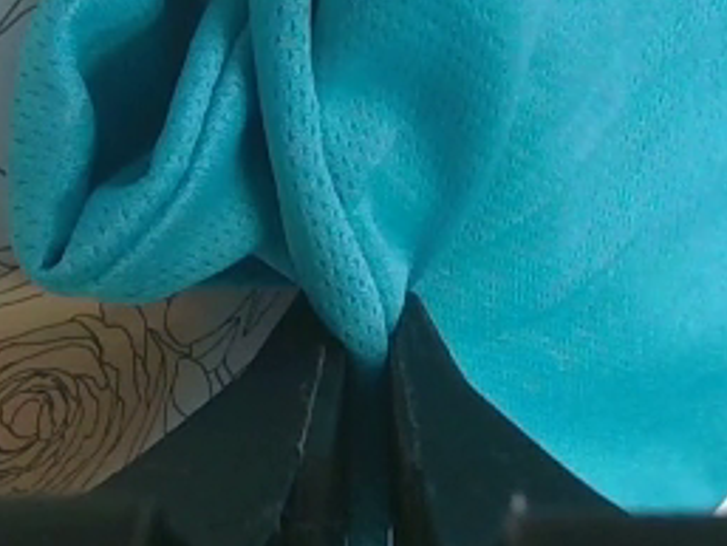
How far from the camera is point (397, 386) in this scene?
0.362ft

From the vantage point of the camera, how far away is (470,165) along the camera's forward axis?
124 mm

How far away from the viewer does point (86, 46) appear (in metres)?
0.10

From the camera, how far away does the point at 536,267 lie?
0.16 metres

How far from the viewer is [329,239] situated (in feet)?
0.36

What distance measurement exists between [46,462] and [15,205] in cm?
3.8

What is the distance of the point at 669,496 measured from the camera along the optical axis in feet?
0.78

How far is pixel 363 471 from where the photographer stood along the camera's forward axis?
12.6 centimetres

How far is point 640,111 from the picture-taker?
15.9 cm

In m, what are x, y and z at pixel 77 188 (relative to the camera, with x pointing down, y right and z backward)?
(-0.008, -0.027, -0.104)

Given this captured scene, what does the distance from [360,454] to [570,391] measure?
69mm

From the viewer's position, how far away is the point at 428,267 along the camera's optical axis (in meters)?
0.14

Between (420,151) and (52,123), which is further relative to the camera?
(420,151)

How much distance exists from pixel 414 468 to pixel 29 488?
0.06m

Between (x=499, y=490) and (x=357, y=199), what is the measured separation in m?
0.04

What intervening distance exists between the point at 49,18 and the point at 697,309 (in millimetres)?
139

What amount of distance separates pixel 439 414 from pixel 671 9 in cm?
8.3

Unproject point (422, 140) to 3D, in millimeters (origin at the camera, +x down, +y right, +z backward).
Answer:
(-14, 6, -118)

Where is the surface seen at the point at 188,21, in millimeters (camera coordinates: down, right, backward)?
(-24, -17, -106)
